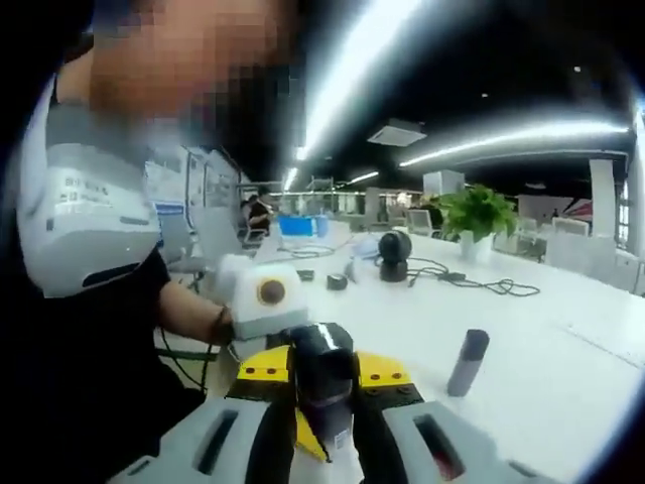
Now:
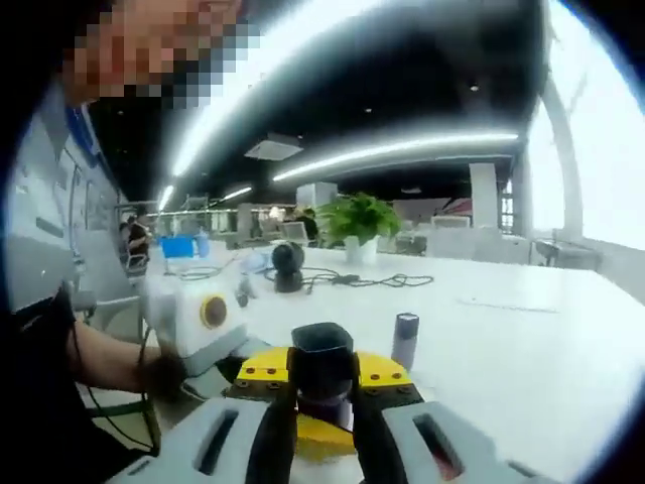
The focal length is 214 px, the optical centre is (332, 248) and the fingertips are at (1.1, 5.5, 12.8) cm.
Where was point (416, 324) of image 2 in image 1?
[485, 344]
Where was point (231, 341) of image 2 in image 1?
[285, 320]
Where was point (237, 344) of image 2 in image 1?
[291, 325]
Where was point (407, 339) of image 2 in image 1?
[472, 360]
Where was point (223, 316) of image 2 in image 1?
[281, 296]
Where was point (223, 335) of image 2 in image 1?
[277, 313]
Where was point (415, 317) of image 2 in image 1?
[485, 336]
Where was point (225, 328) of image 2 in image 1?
[281, 307]
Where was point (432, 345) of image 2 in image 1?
[504, 373]
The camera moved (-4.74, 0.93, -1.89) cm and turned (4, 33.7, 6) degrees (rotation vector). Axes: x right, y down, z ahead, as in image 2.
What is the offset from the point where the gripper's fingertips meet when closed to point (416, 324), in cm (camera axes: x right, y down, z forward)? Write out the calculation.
Match in image 1: (485, 344)
Lens distortion: too large to triangulate
Depth by eye ≈ 22.5 cm
Right of the camera ≈ 9.9 cm
Down from the camera ≈ 8.8 cm
From the fingertips = (right, down, depth) - fingertips = (9.9, 8.8, 22.5) - (1.1, 5.5, 12.8) = (8.8, 3.3, 9.7) cm
If I closed now, would that point be between the fingertips? no
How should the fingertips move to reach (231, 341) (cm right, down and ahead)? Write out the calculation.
Match in image 1: (285, 320)
Lens distortion: too large to triangulate
Depth by eye ≈ 14.9 cm
Right of the camera ≈ -8.3 cm
Down from the camera ≈ 7.6 cm
From the fingertips = (right, down, depth) - fingertips = (-8.3, 7.6, 14.9) - (1.1, 5.5, 12.8) = (-9.4, 2.1, 2.1) cm
If I closed now, would that point be between the fingertips? no
